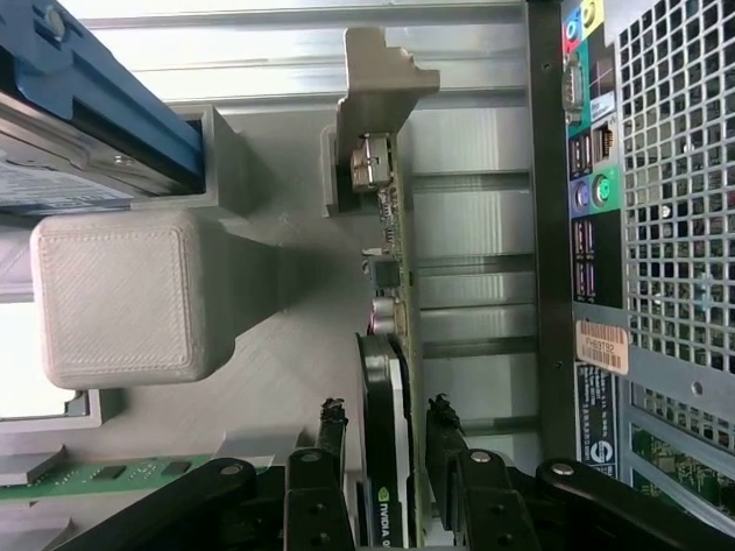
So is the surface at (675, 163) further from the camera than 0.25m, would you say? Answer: No.
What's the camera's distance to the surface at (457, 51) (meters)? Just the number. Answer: 0.219
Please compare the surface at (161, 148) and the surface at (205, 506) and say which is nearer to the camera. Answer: surface at (205, 506)
